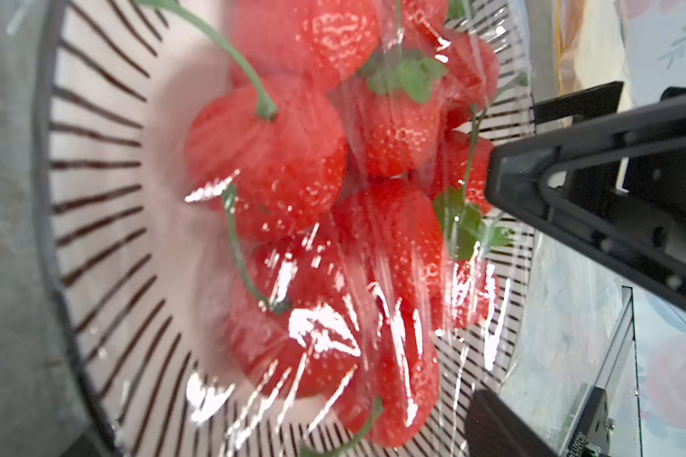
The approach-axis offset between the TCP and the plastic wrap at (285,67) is 4.1 cm.
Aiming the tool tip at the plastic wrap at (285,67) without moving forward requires 0.7 cm to the left and 6.7 cm up.
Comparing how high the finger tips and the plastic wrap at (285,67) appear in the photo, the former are lower.
